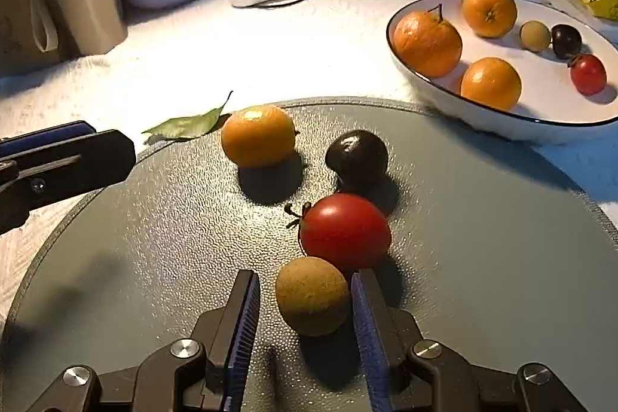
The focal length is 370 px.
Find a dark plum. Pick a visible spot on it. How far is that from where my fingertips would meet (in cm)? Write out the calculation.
Where the fingertips would meet: pixel (308, 284), depth ≈ 12.9 cm
Dark plum: pixel (356, 158), depth ≈ 15.8 cm
Ahead = object depth − fingertip depth = 15.8 − 12.9 = 2.9 cm
Right of the fingertips ≈ 2.1 cm
Down from the fingertips ≈ -4.7 cm
Total distance = √(ahead² + right² + down²) = √(2.9² + 2.1² + (-4.7)²) = 5.9 cm
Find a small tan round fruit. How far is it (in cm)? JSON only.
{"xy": [313, 296], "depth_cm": 11.3}
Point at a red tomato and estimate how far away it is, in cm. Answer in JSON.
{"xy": [344, 233], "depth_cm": 12.8}
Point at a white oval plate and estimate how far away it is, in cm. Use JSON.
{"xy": [615, 103], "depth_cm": 16.8}
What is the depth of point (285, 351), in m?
0.125
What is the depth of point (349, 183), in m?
0.162
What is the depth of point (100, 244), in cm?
17.0
